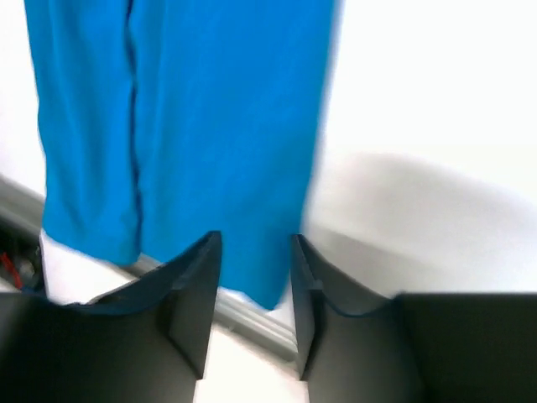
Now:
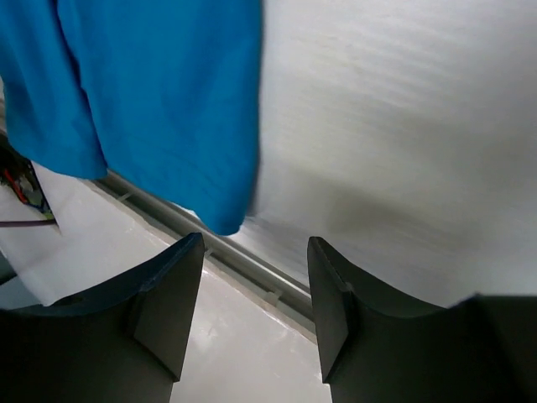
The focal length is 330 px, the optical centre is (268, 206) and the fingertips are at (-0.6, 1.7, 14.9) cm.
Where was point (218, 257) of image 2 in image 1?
[237, 331]
